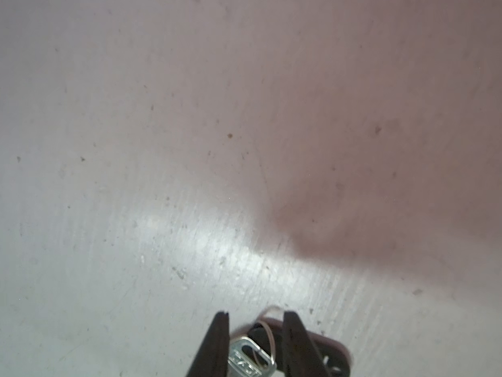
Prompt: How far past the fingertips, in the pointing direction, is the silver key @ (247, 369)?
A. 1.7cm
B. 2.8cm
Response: A

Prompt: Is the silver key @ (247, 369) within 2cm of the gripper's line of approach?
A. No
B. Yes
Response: A

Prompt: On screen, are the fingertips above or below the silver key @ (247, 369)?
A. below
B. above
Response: B

